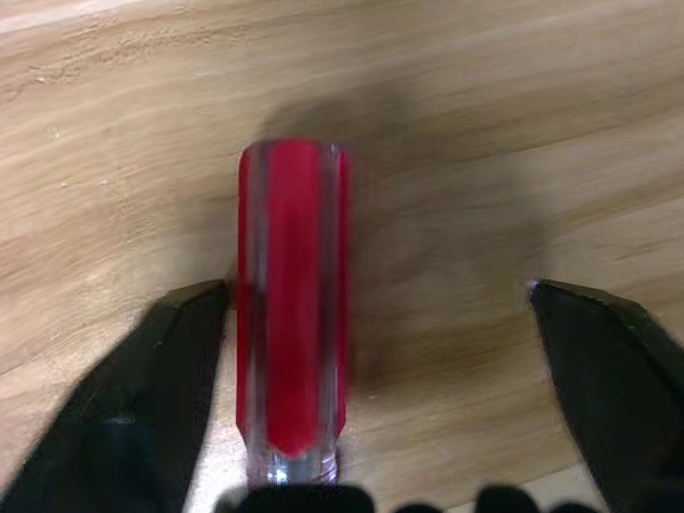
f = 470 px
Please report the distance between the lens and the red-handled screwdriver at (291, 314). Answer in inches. Around 3.5 in
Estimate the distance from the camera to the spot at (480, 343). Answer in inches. Around 4.5 in
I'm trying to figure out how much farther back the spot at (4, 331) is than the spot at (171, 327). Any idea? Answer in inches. Around 1.4 in
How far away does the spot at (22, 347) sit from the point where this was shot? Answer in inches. Around 4.4 in
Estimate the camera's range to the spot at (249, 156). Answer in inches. Around 3.8 in
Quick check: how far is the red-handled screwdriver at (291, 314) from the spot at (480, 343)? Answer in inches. Around 2.0 in
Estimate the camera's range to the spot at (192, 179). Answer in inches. Around 4.5 in
